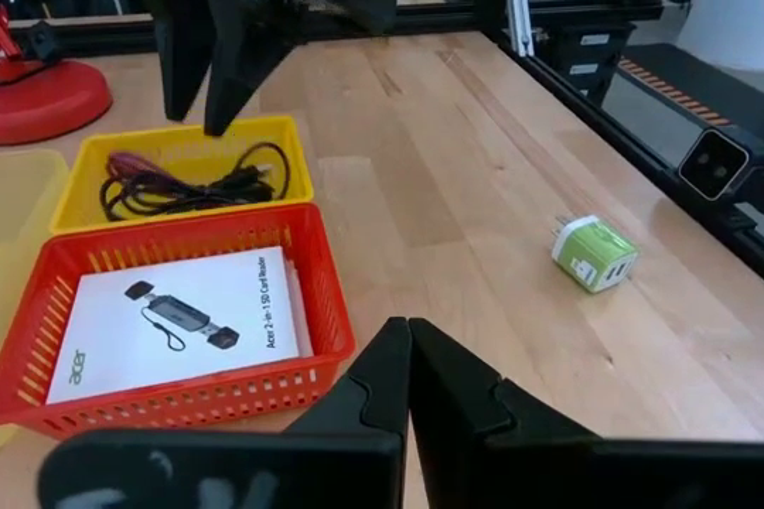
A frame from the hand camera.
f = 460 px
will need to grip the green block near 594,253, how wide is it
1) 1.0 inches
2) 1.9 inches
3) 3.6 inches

2

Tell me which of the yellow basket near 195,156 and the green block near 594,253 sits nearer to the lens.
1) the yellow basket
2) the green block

2

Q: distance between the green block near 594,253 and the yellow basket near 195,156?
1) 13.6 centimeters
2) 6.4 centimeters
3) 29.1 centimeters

3

